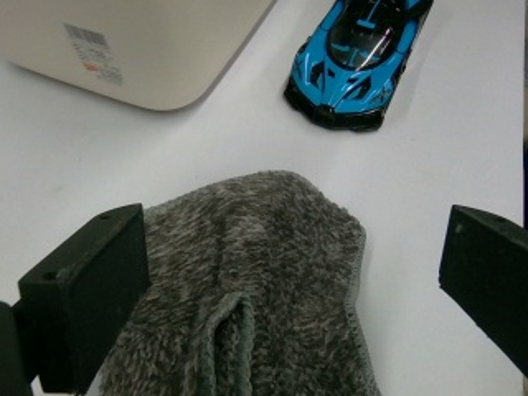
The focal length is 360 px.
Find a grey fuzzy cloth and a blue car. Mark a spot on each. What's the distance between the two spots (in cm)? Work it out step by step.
Grey fuzzy cloth: pixel (241, 327), depth ≈ 10.9 cm
Blue car: pixel (350, 58), depth ≈ 22.9 cm
Offset across the image ≈ 14.4 cm
Depth offset = 22.9 − 10.9 = 12.0 cm
Straight-line distance = √(offset across the image² + depth offset²) = √(14.4² + 12.0²) = 18.7 cm
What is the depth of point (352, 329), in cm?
14.0
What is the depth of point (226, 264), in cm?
13.3
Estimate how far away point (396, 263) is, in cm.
18.6
